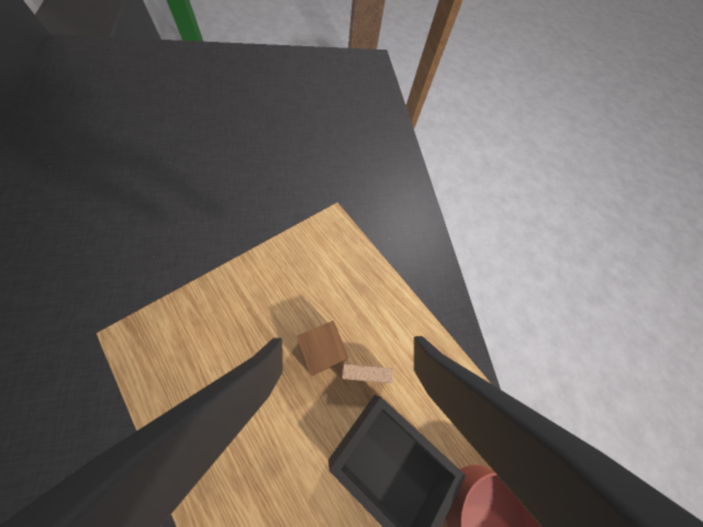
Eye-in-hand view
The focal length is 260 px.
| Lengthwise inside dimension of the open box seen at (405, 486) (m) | 0.09 |
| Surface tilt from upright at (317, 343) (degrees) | 90 |
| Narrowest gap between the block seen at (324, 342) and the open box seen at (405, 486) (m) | 0.05 |
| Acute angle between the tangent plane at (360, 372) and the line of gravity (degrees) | 90 |
